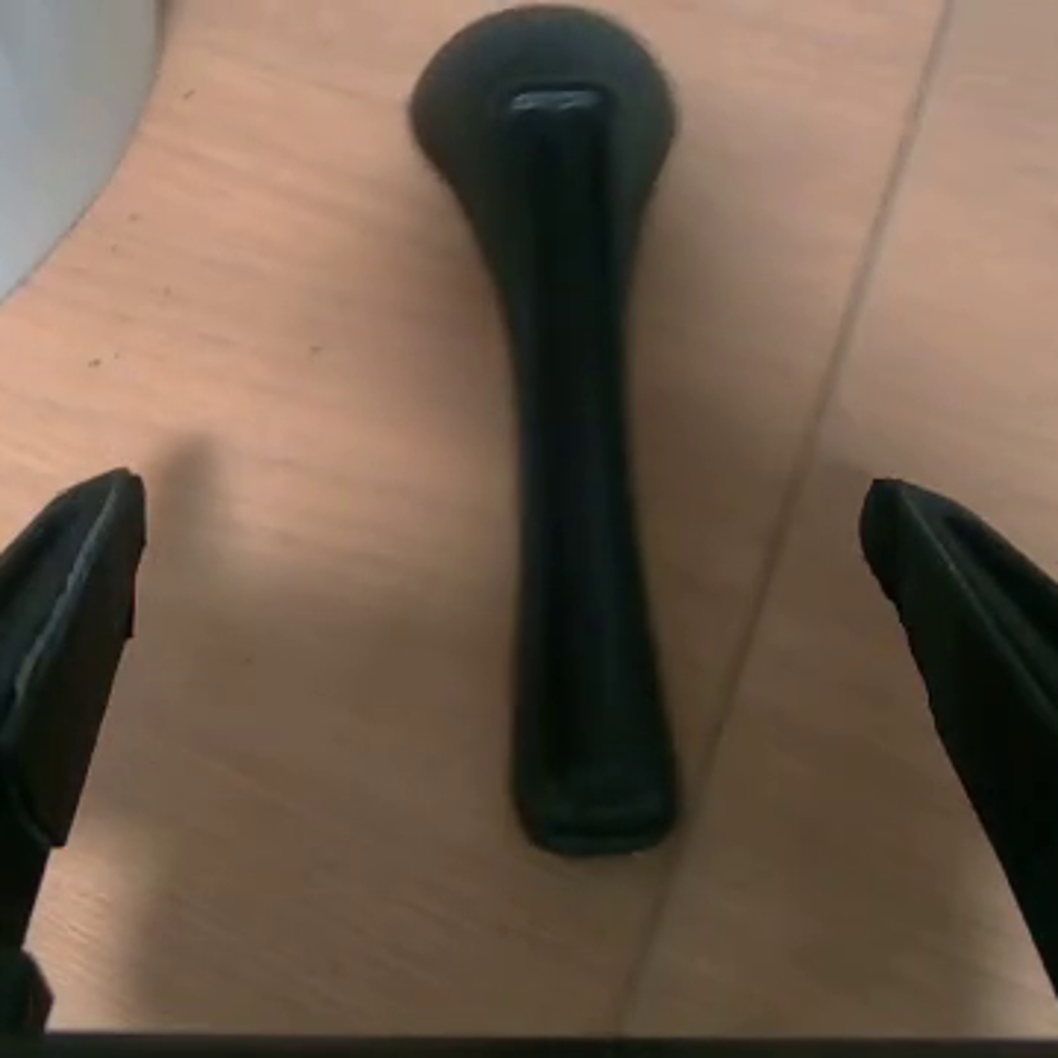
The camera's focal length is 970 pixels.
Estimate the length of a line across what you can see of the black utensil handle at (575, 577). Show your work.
Physical size ≈ 12.3 cm
Endpoints: (529, 91), (601, 852)
Size in the image = sqrt((601 - 529)^2 + (852 - 91)^2) = 764 px
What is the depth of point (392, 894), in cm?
13.1
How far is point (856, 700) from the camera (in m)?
0.143
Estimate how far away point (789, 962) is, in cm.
12.9
